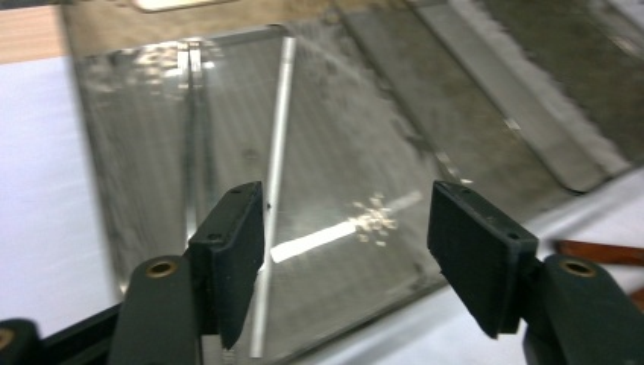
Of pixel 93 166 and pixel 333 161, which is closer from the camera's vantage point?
pixel 93 166

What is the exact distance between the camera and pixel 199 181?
22.0 cm

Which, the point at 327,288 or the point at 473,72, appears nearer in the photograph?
the point at 327,288

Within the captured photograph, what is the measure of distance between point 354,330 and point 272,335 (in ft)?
0.155

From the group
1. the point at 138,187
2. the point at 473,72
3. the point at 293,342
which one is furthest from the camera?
the point at 473,72

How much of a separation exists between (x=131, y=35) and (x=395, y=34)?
8.15 inches

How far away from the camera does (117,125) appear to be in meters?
0.224

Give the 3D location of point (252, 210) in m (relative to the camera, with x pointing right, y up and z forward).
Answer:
(-0.018, -0.007, 0.087)

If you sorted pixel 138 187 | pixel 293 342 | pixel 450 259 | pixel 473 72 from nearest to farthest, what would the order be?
pixel 450 259 < pixel 293 342 < pixel 138 187 < pixel 473 72

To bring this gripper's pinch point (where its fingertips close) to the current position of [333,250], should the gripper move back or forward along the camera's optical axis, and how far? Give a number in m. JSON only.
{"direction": "forward", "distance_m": 0.099}

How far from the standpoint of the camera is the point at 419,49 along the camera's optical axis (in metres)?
0.232

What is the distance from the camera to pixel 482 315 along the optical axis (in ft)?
0.249

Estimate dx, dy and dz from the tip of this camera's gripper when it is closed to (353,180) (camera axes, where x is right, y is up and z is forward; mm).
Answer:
(13, 9, 125)

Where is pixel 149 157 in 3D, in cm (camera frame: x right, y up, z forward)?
(-11.7, 1.7, 22.2)

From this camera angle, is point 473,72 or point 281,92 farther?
point 473,72

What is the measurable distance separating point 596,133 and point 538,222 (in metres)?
0.108

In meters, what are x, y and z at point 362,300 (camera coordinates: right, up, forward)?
(0.025, -0.071, 0.200)

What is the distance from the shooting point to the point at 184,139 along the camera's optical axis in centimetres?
23.3

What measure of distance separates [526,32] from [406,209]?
0.230 m

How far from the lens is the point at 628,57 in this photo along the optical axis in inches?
9.74

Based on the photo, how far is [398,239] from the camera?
0.731 feet

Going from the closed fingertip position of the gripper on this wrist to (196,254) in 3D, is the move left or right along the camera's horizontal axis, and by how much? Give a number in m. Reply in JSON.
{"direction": "left", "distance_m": 0.035}

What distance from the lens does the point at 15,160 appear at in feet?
0.681

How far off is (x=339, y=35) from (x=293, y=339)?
210 millimetres

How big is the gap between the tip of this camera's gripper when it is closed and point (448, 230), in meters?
0.036

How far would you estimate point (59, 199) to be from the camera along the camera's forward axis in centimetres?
20.1

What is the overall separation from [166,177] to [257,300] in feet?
0.332
